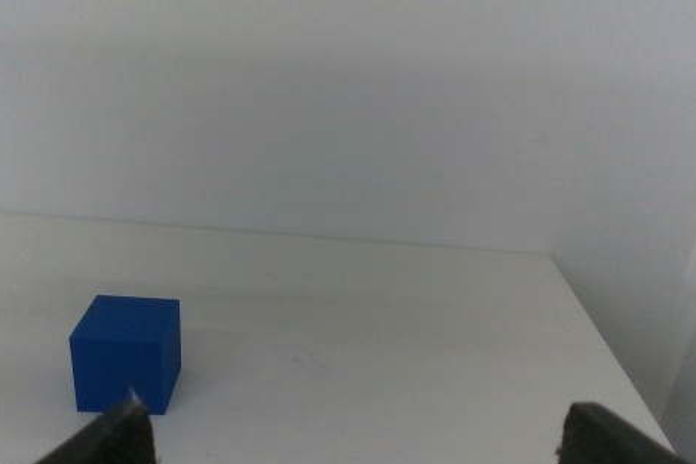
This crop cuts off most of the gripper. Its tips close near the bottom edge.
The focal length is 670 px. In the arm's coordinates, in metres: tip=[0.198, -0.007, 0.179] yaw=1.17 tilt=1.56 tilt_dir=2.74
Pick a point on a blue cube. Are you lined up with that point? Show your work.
Blue cube: pixel (128, 352)
Where the gripper would land if lowered vertically: below the image
Error right in the image ≈ -0.109 m
Error up in the image ≈ 0.229 m
Image right, in the arm's axes = (cos(yaw), sin(yaw)) = (cos(1.17), sin(1.17)) = (0.390, 0.921)
Image up, in the arm's axes = (-sin(yaw), cos(yaw)) = (-0.921, 0.390)
Move = error right × image right + error up × image up = -0.109 × (0.390, 0.921) + 0.229 × (-0.921, 0.390) = (-0.253, -0.011) m
New position = tip + move = (0.198, -0.007) + (-0.253, -0.011) = (-0.055, -0.018) m
Length of the move = √((-0.253)² + (-0.011)²) = 0.253 m
Lined up (within 0.02 m)? 0.253 ≥ 0.02, so no
